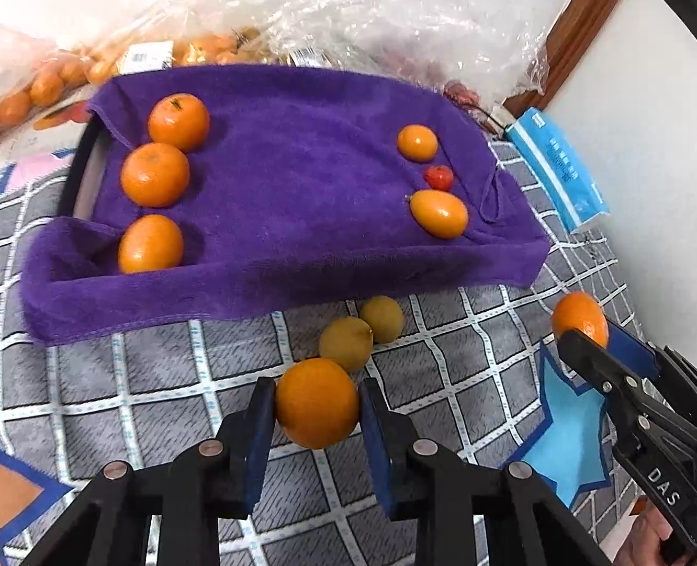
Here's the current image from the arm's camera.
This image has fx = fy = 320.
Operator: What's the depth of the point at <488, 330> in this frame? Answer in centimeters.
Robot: 20.5 centimeters
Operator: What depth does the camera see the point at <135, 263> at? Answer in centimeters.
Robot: 12.1 centimeters
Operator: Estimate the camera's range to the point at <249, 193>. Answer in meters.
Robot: 0.189 meters
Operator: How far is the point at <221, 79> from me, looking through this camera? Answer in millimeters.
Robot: 213 millimeters
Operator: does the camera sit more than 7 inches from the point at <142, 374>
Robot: No
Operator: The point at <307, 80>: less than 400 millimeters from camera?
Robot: Yes
